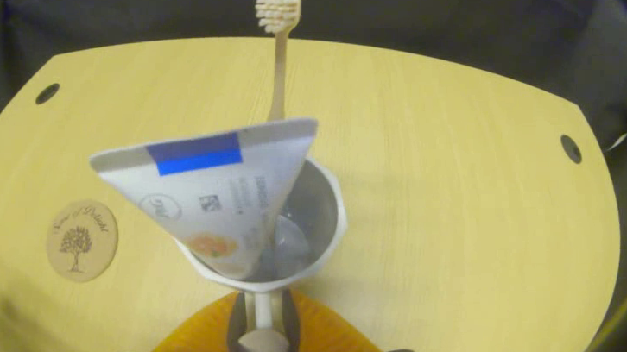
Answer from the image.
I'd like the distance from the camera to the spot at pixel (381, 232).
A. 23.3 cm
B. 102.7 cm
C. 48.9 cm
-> A.
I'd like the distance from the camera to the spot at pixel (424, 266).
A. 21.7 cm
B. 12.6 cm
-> A.
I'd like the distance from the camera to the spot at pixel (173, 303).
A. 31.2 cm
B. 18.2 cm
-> B.
